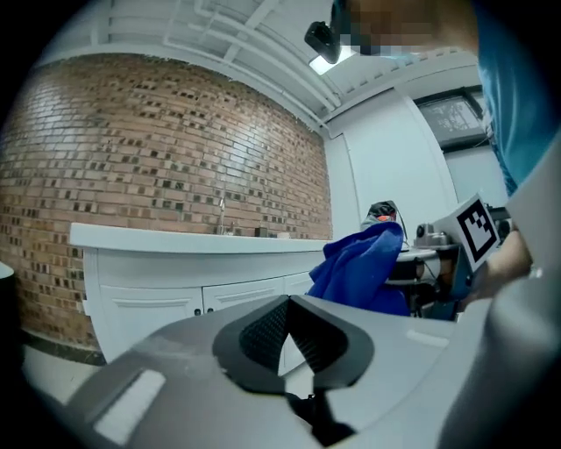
nearer item, the surface at column 233, row 293 vs the surface at column 259, row 203 = the surface at column 233, row 293
nearer item, the surface at column 334, row 229 vs the surface at column 286, row 125 = the surface at column 286, row 125
nearer item, the surface at column 351, row 261 vs the surface at column 302, row 304 = the surface at column 302, row 304
camera-to-surface at column 257, row 146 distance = 1063 millimetres
Euclidean the surface at column 351, row 261–the surface at column 257, row 146 = 1245 millimetres
d(the surface at column 334, row 229, the surface at column 302, row 304) = 1760 millimetres
the surface at column 259, row 203 to the surface at column 286, row 125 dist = 1124 millimetres
